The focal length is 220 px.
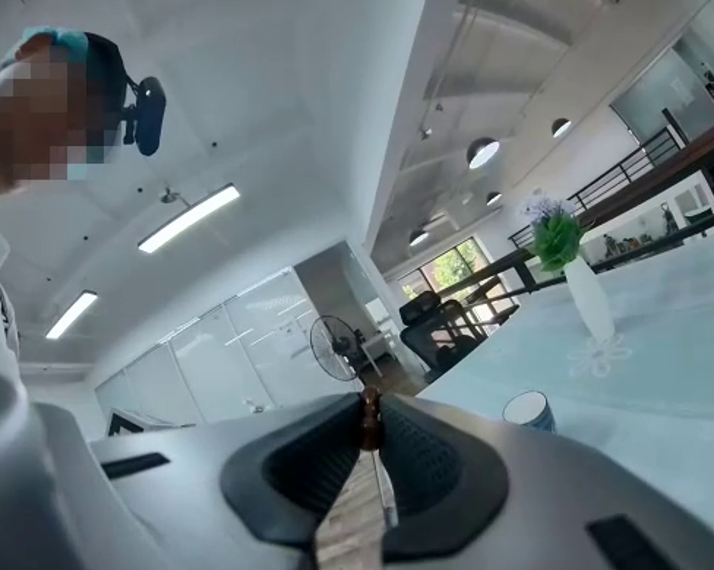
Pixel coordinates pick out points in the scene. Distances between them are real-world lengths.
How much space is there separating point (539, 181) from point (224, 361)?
25.333ft

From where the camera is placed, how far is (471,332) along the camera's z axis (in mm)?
1423

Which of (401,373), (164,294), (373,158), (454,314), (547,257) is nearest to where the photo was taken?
(547,257)

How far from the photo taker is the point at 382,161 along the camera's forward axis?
1.71 meters

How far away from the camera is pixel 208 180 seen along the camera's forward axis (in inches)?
96.70

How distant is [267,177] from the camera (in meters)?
2.90

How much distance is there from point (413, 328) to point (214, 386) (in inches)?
109.46

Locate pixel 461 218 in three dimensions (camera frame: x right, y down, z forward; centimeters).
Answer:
(277.1, -177.4, 536.3)

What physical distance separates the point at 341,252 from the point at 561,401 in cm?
342.1

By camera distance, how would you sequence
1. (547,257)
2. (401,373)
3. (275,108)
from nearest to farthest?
(547,257)
(275,108)
(401,373)

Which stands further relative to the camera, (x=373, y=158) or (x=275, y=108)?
(x=275, y=108)

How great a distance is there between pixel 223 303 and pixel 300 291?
1132 millimetres

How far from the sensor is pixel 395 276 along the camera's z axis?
5.32m

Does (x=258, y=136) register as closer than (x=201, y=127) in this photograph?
No

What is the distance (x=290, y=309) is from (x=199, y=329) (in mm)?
1381

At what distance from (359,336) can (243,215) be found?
10.295 ft

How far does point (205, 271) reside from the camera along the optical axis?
2946 millimetres

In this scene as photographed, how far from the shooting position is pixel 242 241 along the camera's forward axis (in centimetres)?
307.8

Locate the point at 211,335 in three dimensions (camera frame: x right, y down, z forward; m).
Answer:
(-2.038, 0.706, 2.766)

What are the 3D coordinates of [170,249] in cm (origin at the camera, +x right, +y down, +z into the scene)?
(-289.5, -54.2, 285.2)

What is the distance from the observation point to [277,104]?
2045 millimetres

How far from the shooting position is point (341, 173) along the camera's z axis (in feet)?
8.76
